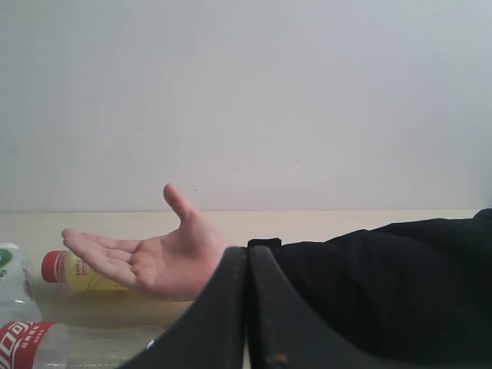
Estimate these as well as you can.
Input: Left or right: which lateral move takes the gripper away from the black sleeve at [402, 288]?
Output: left
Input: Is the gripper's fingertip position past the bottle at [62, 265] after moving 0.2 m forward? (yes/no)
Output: no
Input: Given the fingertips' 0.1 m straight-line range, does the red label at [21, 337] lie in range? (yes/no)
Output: no
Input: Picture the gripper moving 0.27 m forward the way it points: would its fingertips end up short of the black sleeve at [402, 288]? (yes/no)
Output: no
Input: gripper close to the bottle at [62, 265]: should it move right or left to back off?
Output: right
